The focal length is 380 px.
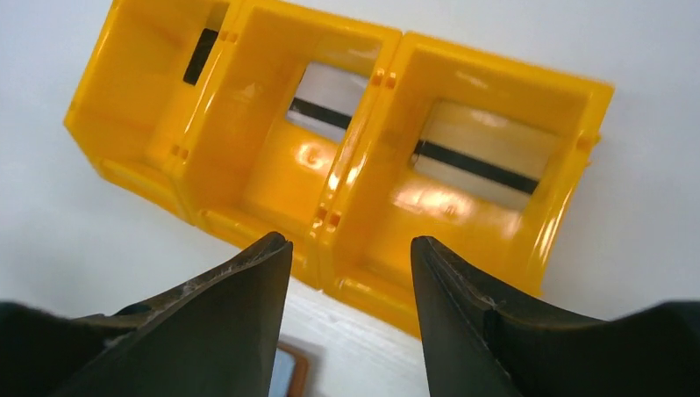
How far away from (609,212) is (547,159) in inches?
2.12

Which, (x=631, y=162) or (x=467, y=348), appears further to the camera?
(x=631, y=162)

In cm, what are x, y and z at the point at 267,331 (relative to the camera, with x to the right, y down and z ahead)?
(-2.5, 4.1, 11.6)

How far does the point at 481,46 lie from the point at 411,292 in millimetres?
195

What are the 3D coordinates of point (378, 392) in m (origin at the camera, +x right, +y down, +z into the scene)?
(0.022, 0.146, 0.286)

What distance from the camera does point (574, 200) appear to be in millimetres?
260

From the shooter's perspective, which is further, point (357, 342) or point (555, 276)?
point (357, 342)

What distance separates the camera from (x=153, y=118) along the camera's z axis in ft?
1.186

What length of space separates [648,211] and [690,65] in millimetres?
102

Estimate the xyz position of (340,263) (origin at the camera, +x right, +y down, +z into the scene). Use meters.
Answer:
(-0.006, 0.043, 0.250)

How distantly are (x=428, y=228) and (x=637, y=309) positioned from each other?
0.144 metres

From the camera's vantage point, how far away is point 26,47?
0.449m

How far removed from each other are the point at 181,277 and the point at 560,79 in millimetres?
336

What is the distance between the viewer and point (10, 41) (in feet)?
1.505

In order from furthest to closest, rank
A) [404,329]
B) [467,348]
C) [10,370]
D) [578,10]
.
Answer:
[578,10] → [404,329] → [467,348] → [10,370]

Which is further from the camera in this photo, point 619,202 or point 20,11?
point 20,11

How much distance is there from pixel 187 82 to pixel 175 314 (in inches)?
13.71

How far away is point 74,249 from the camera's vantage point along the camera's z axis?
391mm

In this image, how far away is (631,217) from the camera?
0.249m

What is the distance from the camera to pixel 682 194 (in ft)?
0.792

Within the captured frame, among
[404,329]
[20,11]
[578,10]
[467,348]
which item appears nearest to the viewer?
[467,348]

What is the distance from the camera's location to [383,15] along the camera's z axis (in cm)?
31.8

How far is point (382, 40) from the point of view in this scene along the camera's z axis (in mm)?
233
